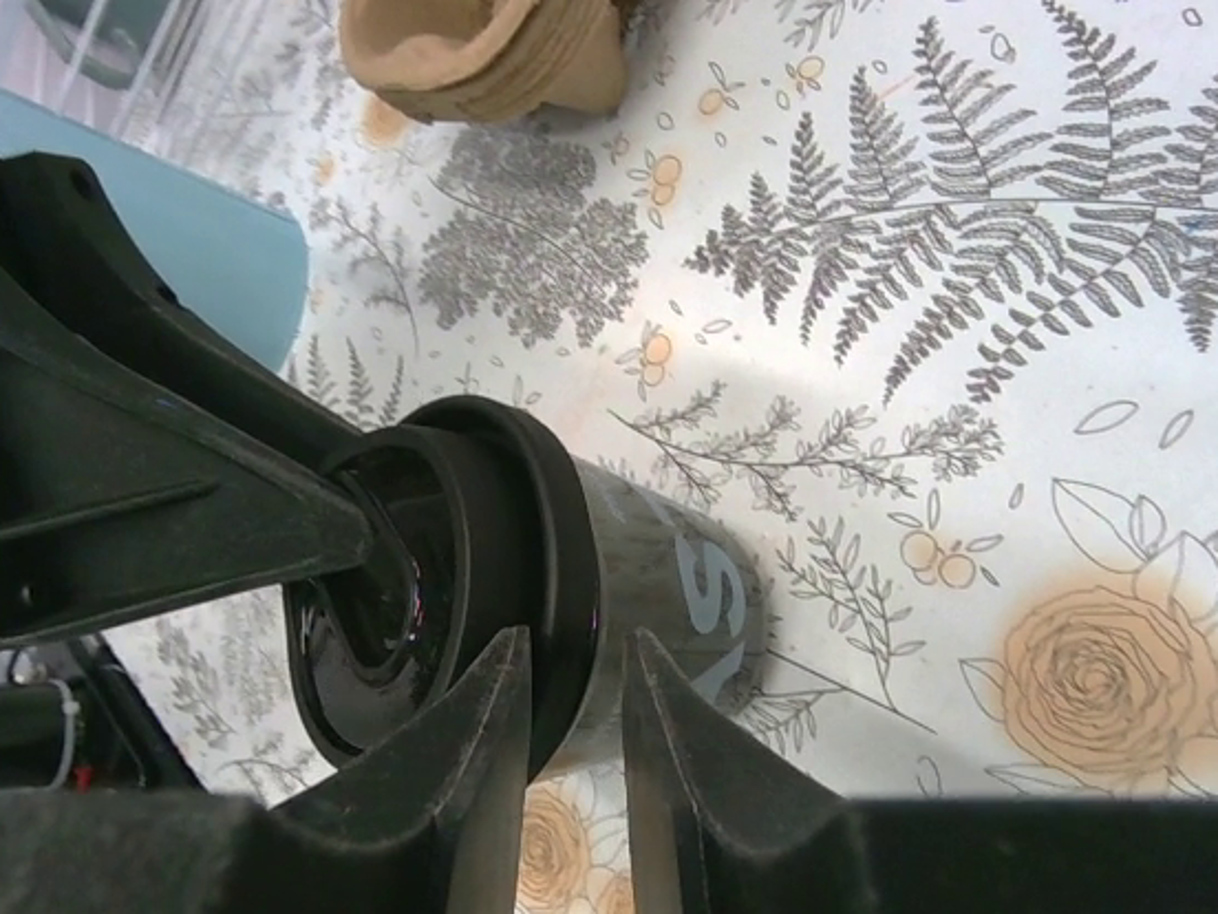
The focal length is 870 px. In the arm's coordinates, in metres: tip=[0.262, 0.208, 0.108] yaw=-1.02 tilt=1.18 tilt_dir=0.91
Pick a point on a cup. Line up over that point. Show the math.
Cup: pixel (682, 599)
Where the gripper would land: (606, 652)
Gap right in the image: about -0.008 m, after correcting for the viewing angle (in raw pixels, the point is right of the landing spot)
Gap up in the image: about 0.013 m
Image right, in the arm's axes = (cos(yaw), sin(yaw)) = (cos(-1.02), sin(-1.02)) = (0.523, -0.852)
Image up, in the arm's axes = (-sin(yaw), cos(yaw)) = (0.852, 0.523)
Move = gap right * image right + gap up * image up = -0.008 * (0.523, -0.852) + 0.013 * (0.852, 0.523) = (0.007, 0.014) m
Target = tip + move = (0.262, 0.208) + (0.007, 0.014) = (0.269, 0.222) m
Length of the move = sqrt(0.007^2 + 0.014^2) = 0.016 m
Lined up before moving (within 0.02 m)? 0.016 < 0.02, so yes
